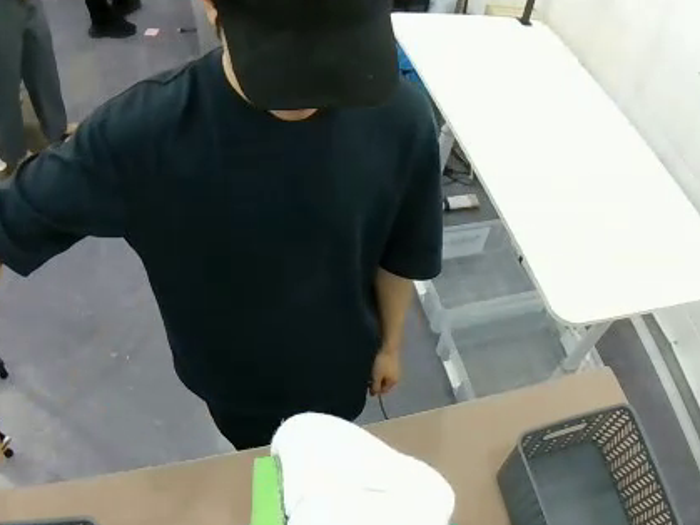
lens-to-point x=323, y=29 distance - 1.6 ft.
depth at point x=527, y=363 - 6.9 ft.
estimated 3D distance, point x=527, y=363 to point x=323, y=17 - 6.0 ft.
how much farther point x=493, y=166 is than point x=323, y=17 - 3.0 ft.
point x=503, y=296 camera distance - 6.9 ft.
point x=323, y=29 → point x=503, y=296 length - 5.8 ft.
